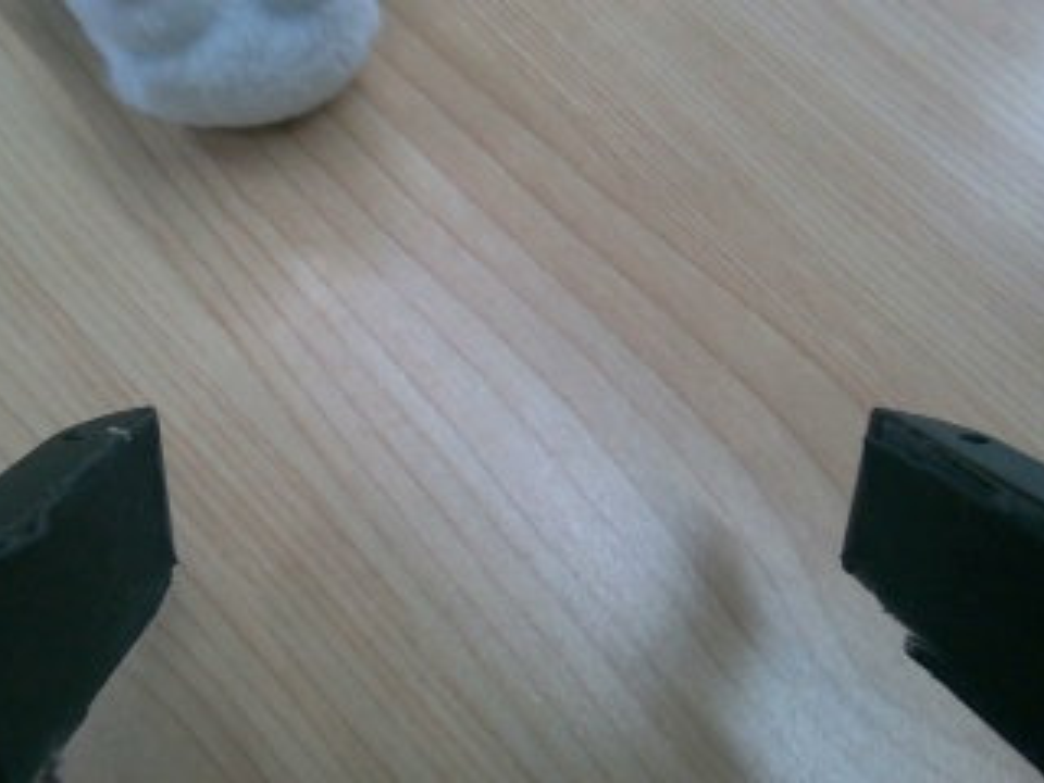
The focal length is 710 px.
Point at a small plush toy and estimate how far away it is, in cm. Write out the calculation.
Location: (220, 63)
Edge pixels: (109, 63), (360, 63)
Apparent size = 360 - 109 = 251 px
Physical size ≈ 4.5 cm
Depth = focal length × physical size / apparent size = 710 × 4.5 / 251 = 12.7 cm
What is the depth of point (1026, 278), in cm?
13.9
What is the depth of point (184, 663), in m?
0.110
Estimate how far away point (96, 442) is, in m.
0.077
